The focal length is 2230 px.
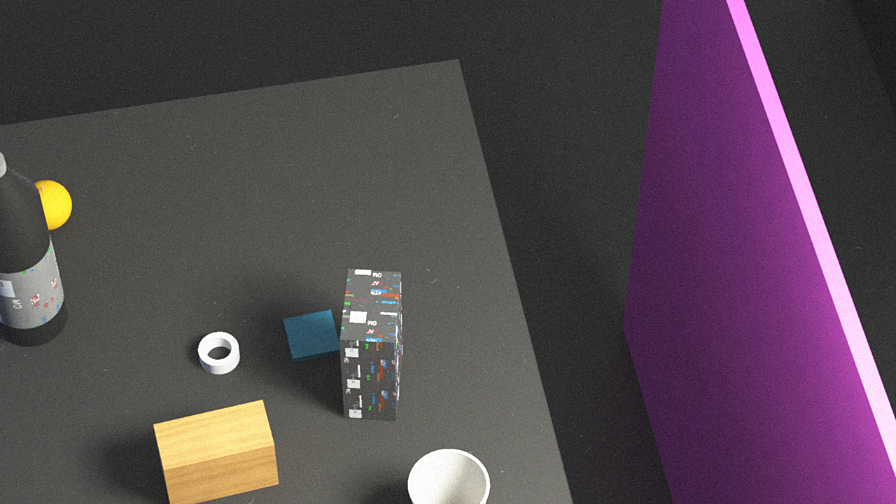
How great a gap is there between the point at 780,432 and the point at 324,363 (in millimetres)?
559

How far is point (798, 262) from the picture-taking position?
2.513 meters

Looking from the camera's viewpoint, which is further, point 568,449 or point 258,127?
point 568,449

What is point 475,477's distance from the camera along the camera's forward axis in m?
2.516

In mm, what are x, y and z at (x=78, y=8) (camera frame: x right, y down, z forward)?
(-664, -438, 4008)

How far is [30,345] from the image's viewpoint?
270.2 centimetres

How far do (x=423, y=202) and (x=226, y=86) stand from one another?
1.150 m

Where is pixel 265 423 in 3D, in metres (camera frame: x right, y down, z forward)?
(-0.207, 0.195, 2.538)

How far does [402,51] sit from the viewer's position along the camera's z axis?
395.2 centimetres

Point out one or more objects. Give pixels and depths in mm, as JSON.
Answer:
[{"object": "box", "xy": [371, 344], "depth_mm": 2513}]

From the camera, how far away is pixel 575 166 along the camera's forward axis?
3805 mm

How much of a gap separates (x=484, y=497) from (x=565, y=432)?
3.400 feet

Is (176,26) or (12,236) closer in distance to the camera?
(12,236)

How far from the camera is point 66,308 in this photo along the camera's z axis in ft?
8.920

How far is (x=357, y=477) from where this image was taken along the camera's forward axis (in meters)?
2.601

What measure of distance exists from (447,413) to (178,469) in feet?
1.112

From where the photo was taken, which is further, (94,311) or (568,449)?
(568,449)

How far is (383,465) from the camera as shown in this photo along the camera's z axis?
8.566 feet
